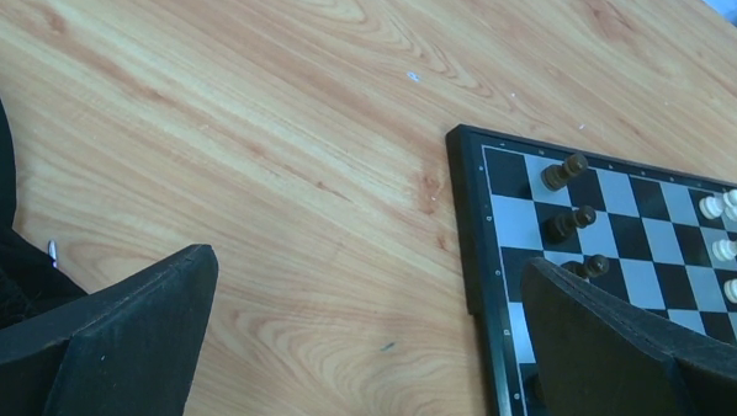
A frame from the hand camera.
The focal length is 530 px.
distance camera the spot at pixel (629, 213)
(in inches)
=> Somewhere near 14.1 inches.
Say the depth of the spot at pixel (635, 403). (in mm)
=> Its depth is about 84 millimeters.
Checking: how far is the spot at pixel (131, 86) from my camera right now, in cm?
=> Roughly 25.6 centimeters from the viewpoint.
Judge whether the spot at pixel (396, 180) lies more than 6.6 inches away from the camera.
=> Yes.
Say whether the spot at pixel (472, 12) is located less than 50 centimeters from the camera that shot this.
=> Yes.
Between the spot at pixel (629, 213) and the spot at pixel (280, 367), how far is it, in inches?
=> Roughly 10.1 inches.
